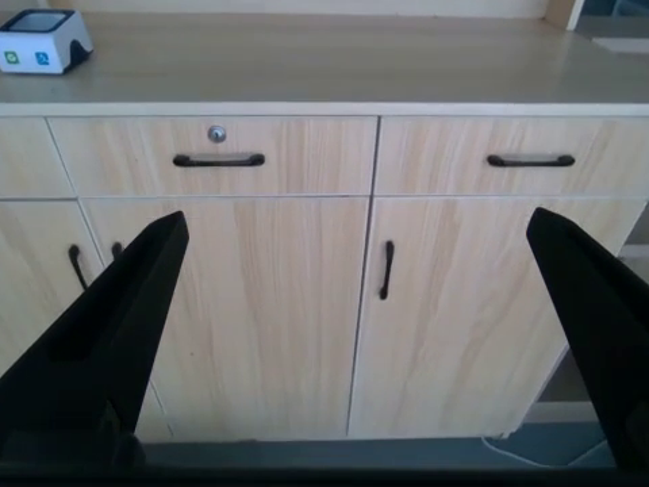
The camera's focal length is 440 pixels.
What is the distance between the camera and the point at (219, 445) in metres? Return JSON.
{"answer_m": 1.13}
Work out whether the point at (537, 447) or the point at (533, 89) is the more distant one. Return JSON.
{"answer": "point at (537, 447)"}
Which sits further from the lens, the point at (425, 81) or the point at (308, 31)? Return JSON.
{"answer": "point at (308, 31)"}
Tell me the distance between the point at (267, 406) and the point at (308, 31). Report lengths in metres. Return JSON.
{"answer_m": 0.80}
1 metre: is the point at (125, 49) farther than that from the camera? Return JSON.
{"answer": false}
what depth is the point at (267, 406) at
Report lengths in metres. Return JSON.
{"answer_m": 1.02}
